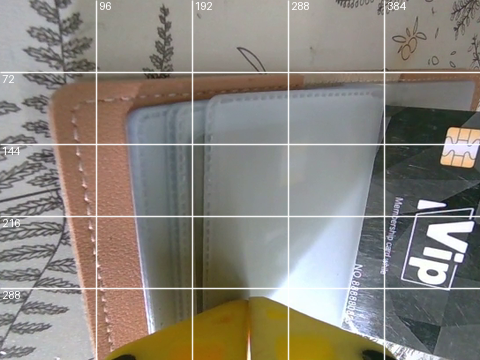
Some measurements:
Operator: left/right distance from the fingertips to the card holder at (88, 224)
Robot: Close to 33 mm to the left.
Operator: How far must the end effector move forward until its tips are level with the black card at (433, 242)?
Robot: Around 19 mm to go.
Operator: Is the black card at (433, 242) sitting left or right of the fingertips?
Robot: Should be right.
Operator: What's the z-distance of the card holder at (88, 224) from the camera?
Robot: It's 70 mm away.
